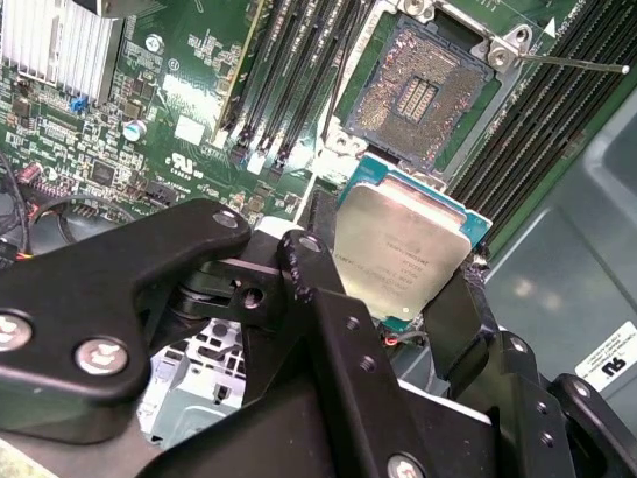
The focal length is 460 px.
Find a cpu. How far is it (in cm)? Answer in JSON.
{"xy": [401, 251], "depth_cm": 14.5}
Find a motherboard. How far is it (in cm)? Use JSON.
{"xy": [162, 105], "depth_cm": 23.0}
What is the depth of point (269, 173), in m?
0.250
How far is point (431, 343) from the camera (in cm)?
14.8
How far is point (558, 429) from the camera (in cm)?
9.0
